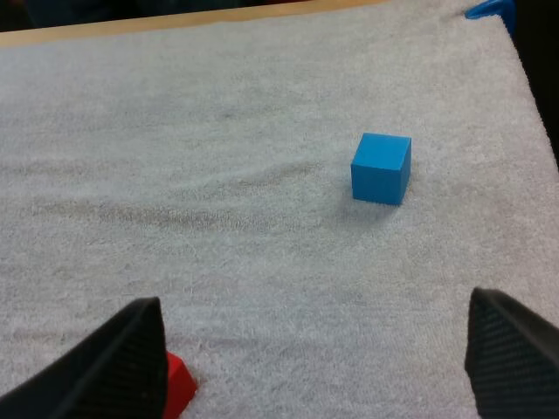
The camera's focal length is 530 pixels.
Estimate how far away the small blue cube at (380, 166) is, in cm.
43.4
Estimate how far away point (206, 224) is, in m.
0.445
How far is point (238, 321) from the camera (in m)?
0.377
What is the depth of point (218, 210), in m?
0.454
